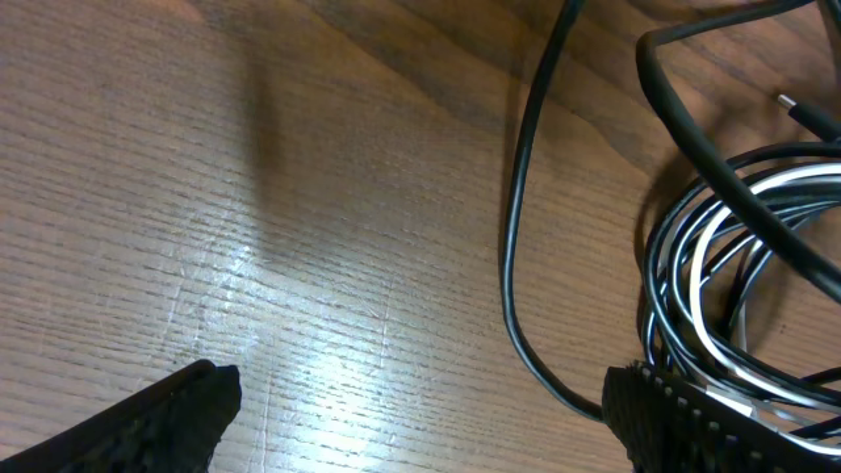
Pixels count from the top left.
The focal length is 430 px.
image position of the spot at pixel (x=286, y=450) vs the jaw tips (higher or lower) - lower
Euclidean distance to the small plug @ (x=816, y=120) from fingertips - 0.17 meters
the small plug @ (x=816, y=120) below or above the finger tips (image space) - above
